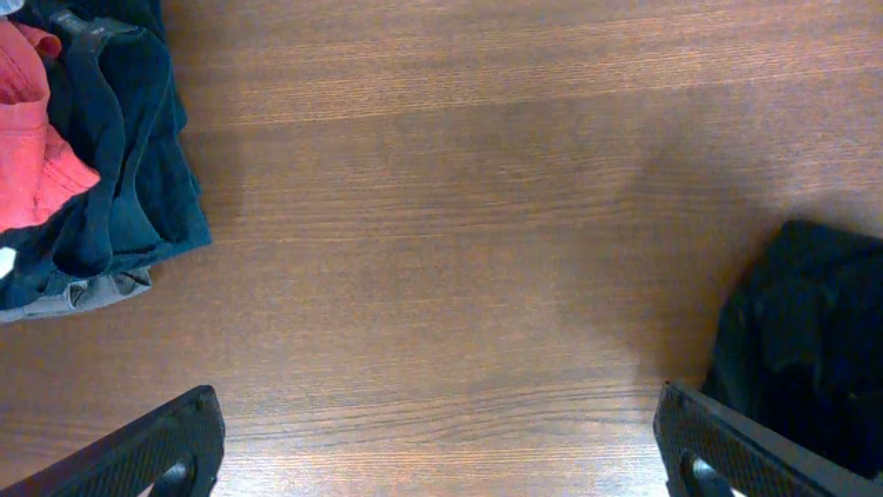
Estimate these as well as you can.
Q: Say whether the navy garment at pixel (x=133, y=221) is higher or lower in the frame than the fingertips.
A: higher
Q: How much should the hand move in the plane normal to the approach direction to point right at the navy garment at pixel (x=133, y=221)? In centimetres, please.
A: left: 22.5 cm / down: 5.2 cm
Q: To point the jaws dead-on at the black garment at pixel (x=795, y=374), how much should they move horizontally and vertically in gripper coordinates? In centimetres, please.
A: right: 26.6 cm / down: 15.9 cm
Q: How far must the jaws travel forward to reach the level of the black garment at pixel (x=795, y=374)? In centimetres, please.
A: approx. 18.8 cm
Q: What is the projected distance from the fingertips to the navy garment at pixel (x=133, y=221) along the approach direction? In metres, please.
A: approx. 0.228 m
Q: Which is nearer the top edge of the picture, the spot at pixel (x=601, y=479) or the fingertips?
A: the fingertips
